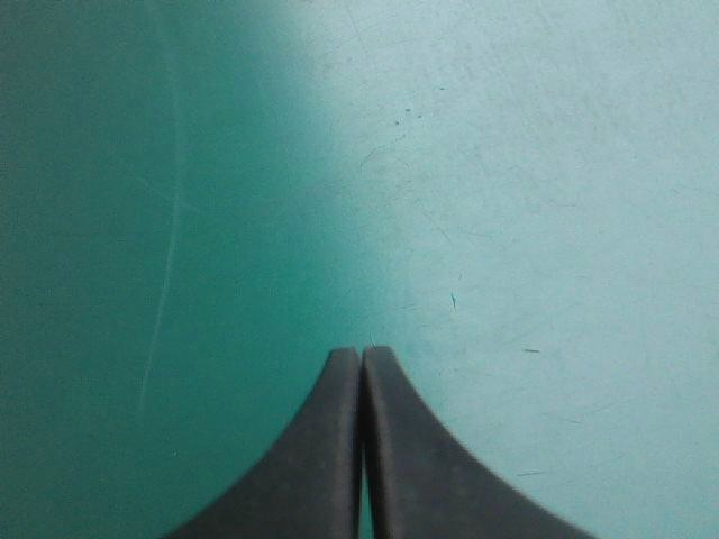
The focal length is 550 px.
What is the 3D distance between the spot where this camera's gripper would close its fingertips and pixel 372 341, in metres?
0.211

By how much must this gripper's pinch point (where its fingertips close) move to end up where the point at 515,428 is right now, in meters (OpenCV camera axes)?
(0.083, 0.067, 0.176)

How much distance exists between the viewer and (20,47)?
49.4 centimetres

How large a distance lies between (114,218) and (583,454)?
0.333 m

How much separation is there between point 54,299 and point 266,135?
7.21 inches

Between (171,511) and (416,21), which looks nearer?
(171,511)

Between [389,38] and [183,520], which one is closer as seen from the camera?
[183,520]

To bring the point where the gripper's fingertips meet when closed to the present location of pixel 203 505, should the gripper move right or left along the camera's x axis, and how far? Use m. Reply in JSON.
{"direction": "left", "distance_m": 0.084}

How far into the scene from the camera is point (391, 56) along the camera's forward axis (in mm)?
423

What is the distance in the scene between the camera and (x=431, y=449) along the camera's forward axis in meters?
0.078

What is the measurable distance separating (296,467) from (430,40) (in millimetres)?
400

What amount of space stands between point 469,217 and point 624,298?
0.100 m

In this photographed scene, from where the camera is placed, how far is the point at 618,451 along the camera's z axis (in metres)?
0.283

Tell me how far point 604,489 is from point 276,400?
177mm

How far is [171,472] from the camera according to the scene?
1.035ft

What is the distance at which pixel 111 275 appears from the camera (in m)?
0.377

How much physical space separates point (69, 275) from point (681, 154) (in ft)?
1.334

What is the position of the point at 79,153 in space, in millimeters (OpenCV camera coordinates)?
(-211, -68, 430)

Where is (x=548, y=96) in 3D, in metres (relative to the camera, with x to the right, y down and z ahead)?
(0.133, -0.101, 0.385)

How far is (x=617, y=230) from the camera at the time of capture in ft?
1.095

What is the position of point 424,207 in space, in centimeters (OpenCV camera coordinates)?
(4.5, -2.3, 36.2)

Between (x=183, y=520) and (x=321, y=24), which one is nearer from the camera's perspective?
(x=183, y=520)

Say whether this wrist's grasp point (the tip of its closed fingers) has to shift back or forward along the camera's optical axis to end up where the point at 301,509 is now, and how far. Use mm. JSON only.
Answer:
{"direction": "back", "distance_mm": 57}

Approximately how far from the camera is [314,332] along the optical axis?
0.337 m

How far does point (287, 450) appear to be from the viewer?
78 mm
